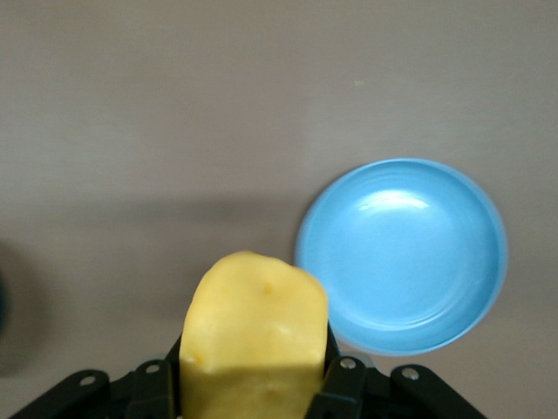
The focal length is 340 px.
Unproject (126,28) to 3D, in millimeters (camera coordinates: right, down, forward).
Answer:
(-163, -192, 352)

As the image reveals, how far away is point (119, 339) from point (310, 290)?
347mm

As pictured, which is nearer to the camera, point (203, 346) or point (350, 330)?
point (203, 346)

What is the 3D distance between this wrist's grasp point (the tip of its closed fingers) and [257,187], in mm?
213

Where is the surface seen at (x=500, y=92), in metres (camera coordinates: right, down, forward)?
(0.216, -0.117, 0.329)

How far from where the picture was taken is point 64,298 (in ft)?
1.281

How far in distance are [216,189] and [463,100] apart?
26.7 centimetres

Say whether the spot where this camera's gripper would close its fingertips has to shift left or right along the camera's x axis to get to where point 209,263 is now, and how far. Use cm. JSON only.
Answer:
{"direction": "left", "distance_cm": 6.8}

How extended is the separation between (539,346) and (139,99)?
0.498 meters

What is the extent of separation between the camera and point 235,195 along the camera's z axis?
1.186 ft

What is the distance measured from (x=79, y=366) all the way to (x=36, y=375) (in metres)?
0.058

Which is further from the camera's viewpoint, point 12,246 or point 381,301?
point 12,246

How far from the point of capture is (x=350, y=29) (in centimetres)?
33.5

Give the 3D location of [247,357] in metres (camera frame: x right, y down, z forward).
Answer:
(-0.012, 0.051, 0.117)

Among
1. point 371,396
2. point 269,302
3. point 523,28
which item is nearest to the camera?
point 371,396

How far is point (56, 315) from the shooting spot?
39.4 centimetres

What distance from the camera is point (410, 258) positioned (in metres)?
0.348

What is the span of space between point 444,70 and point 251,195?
231 mm

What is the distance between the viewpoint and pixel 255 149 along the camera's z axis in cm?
35.5

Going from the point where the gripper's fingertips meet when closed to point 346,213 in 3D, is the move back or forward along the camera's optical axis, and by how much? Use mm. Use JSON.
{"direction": "forward", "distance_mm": 183}

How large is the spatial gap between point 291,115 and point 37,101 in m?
0.281

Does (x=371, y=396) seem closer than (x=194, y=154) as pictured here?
Yes

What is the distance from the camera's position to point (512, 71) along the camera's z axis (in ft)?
1.071

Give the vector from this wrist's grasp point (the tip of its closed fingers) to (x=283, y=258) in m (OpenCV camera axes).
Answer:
(0.014, -0.008, 0.201)

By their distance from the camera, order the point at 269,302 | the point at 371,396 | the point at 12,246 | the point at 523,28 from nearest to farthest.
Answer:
the point at 371,396, the point at 269,302, the point at 523,28, the point at 12,246

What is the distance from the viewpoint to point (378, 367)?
36.8cm

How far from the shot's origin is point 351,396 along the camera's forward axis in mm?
92
